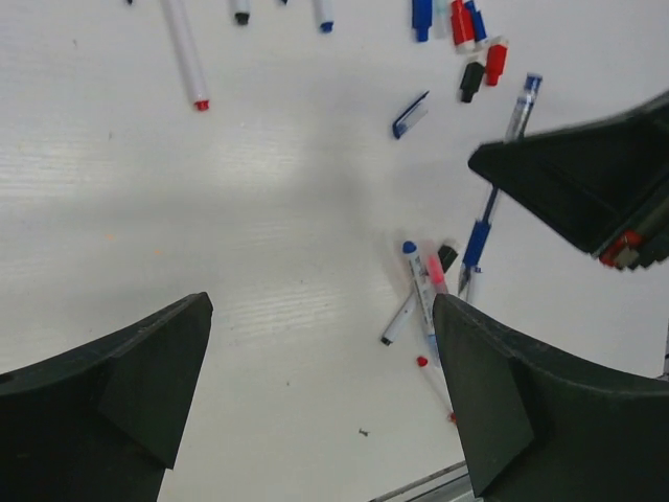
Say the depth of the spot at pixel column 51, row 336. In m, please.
0.240
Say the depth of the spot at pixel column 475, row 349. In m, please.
0.107
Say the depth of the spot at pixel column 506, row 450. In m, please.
0.088
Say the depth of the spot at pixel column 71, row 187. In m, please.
0.235
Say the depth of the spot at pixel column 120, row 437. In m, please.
0.091
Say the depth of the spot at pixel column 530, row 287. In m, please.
0.437
